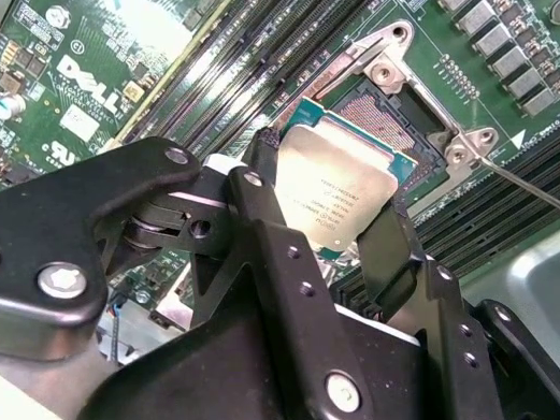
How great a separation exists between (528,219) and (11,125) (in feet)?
0.752

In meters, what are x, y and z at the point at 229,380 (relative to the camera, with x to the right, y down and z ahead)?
(-0.007, 0.025, 0.063)

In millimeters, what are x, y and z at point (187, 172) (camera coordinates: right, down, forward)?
(-22, -9, 105)

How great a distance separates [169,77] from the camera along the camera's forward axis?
0.540 feet

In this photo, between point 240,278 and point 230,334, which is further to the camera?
point 240,278

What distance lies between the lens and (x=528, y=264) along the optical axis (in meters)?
0.197

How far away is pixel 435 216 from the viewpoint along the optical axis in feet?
0.626

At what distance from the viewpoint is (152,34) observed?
15.8 centimetres

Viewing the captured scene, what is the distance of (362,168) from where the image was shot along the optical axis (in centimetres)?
14.5

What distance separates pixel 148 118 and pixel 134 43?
28mm

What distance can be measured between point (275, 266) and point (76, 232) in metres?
0.035

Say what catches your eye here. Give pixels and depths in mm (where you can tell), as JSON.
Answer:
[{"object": "cpu", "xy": [333, 187], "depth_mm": 149}, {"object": "thin wire locking lever", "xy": [533, 190]}]

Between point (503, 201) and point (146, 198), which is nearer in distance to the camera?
point (146, 198)

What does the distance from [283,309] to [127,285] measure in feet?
0.577

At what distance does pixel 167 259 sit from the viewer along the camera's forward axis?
0.219 m

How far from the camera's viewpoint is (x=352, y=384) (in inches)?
2.51

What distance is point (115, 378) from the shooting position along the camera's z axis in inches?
2.31

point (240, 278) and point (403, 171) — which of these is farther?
point (403, 171)
